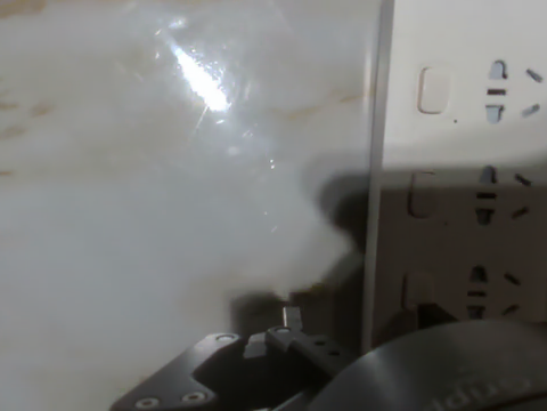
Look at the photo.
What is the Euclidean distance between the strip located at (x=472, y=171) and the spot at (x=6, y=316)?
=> ~22.2cm
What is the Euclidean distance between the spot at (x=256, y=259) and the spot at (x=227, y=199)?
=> ~3.2cm
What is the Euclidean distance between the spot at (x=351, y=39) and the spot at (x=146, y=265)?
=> ~14.1cm
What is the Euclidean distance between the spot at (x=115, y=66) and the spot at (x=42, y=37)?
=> ~3.4cm
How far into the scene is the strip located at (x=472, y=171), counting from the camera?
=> ~21.2cm
